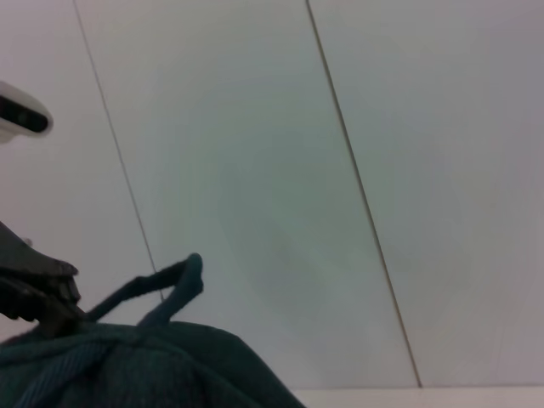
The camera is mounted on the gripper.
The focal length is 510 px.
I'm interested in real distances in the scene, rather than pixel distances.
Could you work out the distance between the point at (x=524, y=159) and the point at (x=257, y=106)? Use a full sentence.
From the point at (x=524, y=159) to the point at (x=257, y=106) it is 0.277 m.
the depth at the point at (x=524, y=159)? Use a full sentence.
As far as I can tell, the point at (x=524, y=159) is 0.433 m from the camera.
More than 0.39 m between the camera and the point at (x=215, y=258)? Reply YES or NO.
YES
